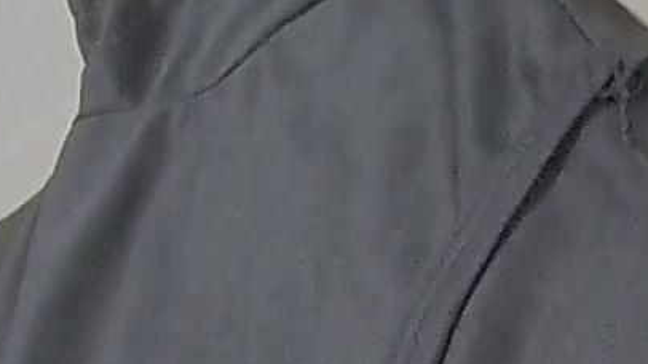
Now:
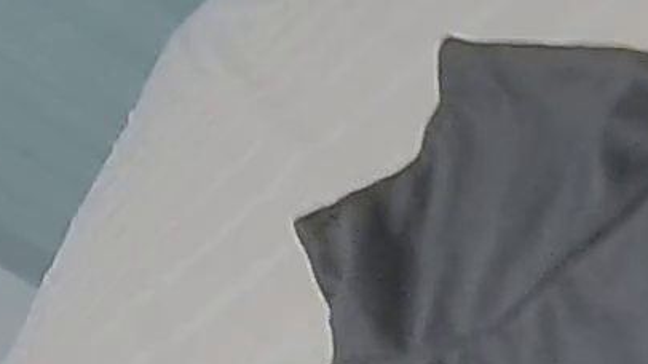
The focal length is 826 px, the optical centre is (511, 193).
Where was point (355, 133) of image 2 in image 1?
out of view
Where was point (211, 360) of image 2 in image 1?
out of view
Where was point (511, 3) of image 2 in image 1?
out of view
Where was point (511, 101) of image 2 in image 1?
out of view
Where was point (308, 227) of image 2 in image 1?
out of view
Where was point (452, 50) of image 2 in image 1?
out of view
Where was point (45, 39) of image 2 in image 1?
out of view
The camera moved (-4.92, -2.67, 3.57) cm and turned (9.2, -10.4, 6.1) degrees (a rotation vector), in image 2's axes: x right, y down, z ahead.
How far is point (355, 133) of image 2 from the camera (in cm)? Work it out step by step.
In image 1: out of view, so can't triangulate
Depth by eye ≈ 45.4 cm
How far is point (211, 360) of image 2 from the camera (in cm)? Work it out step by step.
In image 1: out of view, so can't triangulate
Depth by eye ≈ 42.7 cm
